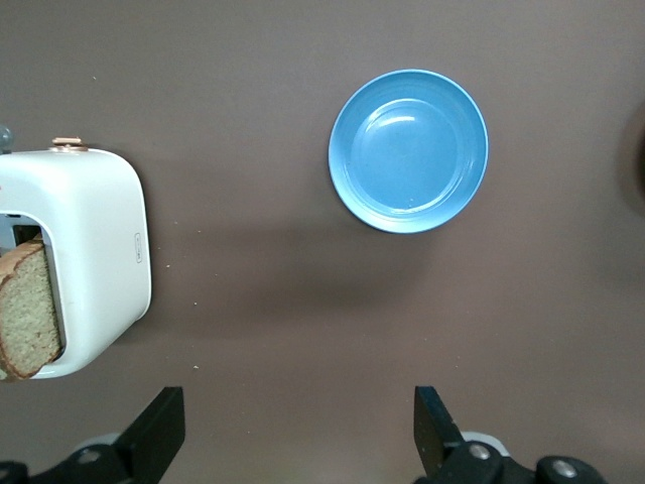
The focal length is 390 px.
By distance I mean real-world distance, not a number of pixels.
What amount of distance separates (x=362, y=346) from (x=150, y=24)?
0.499 metres

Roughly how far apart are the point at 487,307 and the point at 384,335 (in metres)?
0.154

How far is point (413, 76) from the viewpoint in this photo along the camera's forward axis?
46.5cm

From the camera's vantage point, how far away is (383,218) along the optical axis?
0.510m

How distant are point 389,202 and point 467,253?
5.30 inches

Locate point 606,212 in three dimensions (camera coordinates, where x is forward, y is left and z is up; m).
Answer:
(0.532, -0.385, 0.047)

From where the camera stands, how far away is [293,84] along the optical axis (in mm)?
480

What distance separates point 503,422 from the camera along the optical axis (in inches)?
24.22

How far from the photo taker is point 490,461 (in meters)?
0.099

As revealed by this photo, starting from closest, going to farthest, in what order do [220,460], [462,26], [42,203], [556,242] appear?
[42,203] → [462,26] → [556,242] → [220,460]

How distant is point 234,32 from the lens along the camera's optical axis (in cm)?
46.4

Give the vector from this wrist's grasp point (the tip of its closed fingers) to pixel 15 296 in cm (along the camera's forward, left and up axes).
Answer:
(15.7, 24.8, 2.0)

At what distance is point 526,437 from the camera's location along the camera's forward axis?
0.623 metres

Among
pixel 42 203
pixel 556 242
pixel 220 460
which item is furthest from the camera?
pixel 220 460

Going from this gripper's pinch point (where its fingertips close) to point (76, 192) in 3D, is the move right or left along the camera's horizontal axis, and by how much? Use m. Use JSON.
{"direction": "left", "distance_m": 0.226}

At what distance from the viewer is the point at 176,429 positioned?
14.4 cm

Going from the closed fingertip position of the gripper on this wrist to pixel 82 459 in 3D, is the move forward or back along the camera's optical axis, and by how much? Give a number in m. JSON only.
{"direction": "back", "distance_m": 0.063}

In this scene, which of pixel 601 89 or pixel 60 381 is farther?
pixel 60 381

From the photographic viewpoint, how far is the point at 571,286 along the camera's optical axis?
0.559m

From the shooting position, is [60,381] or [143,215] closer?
[143,215]

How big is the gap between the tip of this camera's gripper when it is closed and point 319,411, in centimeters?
47.6

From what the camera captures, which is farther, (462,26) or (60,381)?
(60,381)

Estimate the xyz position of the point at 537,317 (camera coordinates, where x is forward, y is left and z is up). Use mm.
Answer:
(570, -311, -104)

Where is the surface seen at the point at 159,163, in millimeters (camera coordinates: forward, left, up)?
(499, 213, 106)

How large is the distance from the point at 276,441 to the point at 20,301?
1.394 ft

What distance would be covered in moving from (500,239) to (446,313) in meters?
0.128

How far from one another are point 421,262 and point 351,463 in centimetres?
35.0
